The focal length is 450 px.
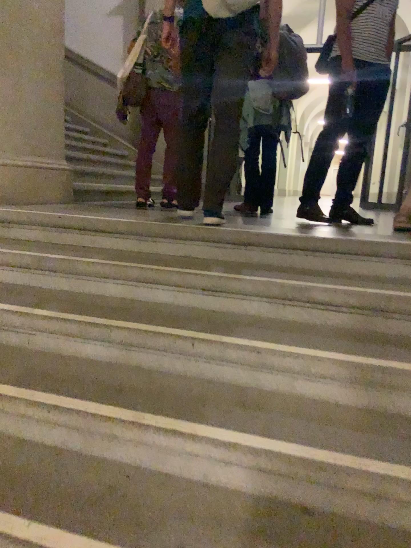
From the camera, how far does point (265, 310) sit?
175cm

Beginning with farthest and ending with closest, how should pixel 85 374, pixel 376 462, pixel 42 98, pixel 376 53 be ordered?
pixel 42 98 → pixel 376 53 → pixel 85 374 → pixel 376 462

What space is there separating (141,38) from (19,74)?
1.27m

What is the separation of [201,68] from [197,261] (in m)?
1.05

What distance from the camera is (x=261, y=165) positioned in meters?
3.59

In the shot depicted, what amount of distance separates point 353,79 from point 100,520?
2.61 meters

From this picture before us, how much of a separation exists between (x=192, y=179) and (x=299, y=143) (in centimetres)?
82

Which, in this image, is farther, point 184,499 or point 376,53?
point 376,53

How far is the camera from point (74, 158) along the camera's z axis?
15.3 feet

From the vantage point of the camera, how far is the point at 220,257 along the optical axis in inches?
80.4

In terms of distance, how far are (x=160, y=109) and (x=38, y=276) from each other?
1997 millimetres

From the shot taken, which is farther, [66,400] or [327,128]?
[327,128]

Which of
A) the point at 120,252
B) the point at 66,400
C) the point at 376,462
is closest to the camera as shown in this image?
the point at 376,462

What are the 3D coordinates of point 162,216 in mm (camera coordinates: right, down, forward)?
(-224, -277, 2418)

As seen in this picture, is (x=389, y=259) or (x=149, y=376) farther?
(x=389, y=259)

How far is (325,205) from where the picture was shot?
9.70ft

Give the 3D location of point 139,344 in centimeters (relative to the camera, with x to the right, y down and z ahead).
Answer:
(-24, 28, 163)

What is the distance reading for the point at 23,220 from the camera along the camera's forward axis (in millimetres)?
2461

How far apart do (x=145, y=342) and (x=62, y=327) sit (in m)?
0.35

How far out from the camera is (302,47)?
3125mm

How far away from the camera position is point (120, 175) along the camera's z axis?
4.49 meters

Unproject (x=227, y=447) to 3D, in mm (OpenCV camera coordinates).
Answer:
(60, 486, 1224)

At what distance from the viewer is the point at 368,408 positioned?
54.2 inches
